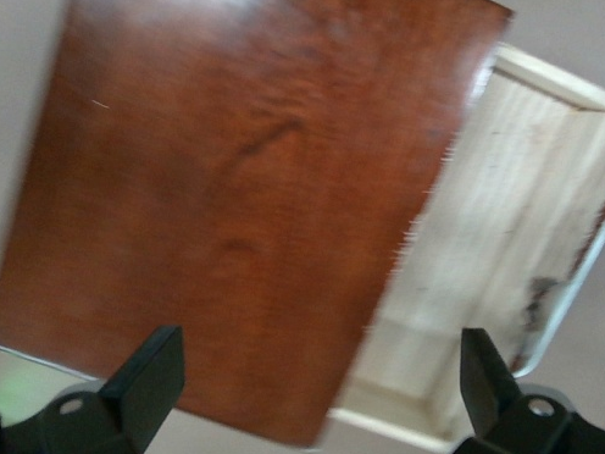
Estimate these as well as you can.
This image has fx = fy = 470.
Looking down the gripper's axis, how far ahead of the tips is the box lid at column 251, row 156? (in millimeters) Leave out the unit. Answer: 147
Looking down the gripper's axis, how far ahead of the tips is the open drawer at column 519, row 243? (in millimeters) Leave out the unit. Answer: 234
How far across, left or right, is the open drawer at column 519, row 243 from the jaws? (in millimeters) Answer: right: 152
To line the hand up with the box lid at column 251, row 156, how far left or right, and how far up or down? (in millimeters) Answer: left: 54 and up: 60
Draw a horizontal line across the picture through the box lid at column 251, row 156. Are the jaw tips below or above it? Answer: below
